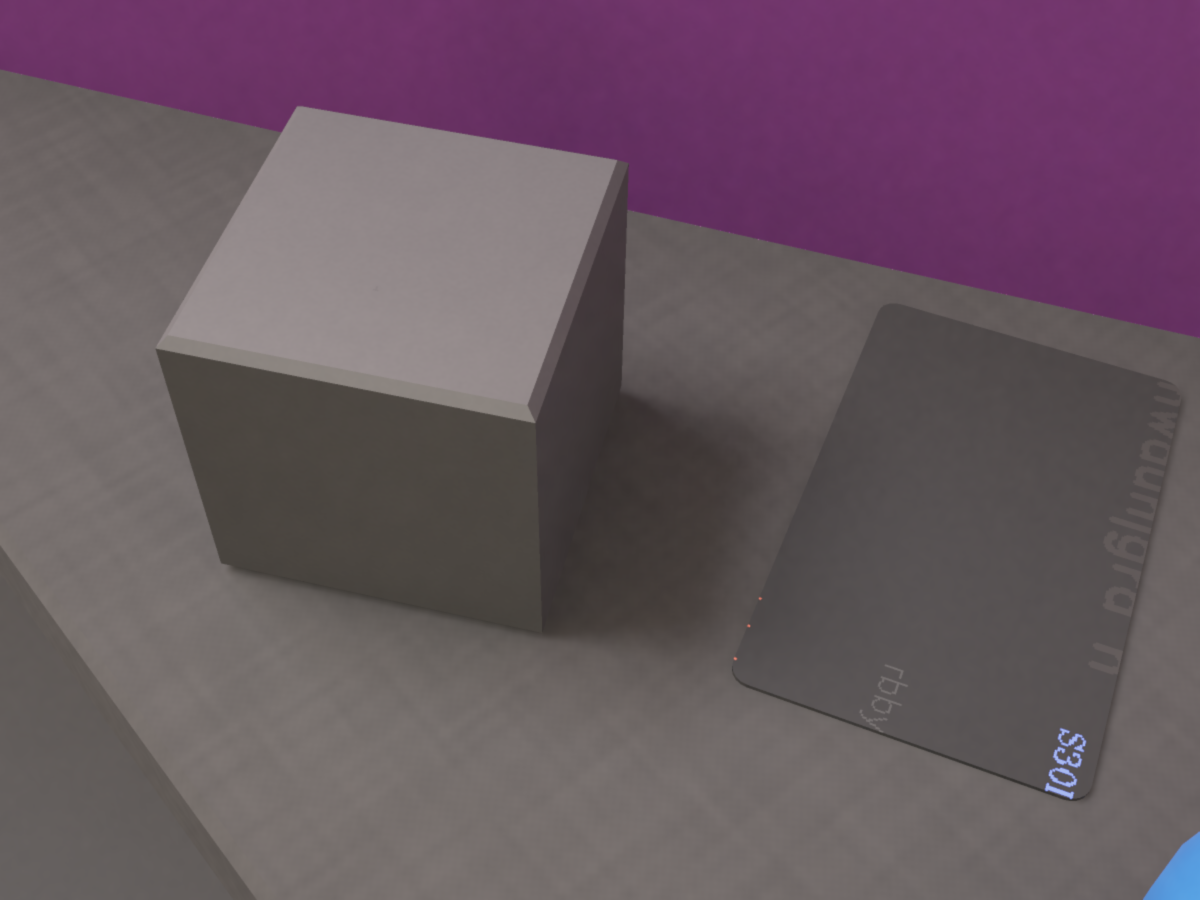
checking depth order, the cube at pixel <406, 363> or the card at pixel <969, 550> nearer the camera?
the cube
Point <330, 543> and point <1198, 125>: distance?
151 mm
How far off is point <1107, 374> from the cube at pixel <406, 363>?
133 mm
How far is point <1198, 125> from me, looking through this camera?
248 mm
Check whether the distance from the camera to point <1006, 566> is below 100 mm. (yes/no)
no
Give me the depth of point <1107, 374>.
272 mm
